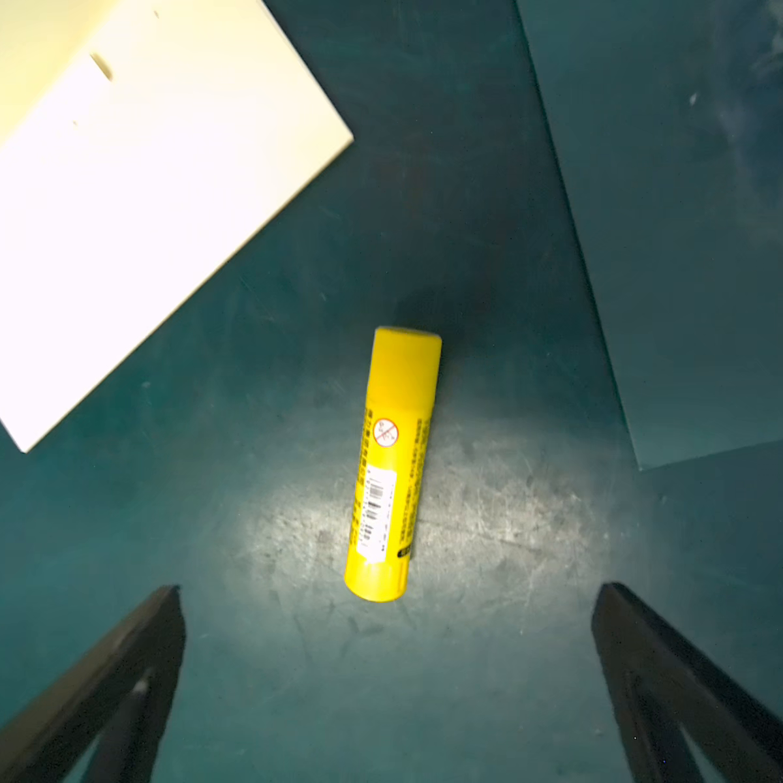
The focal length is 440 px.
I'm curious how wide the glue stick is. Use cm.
2.4cm
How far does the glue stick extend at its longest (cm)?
9.8cm
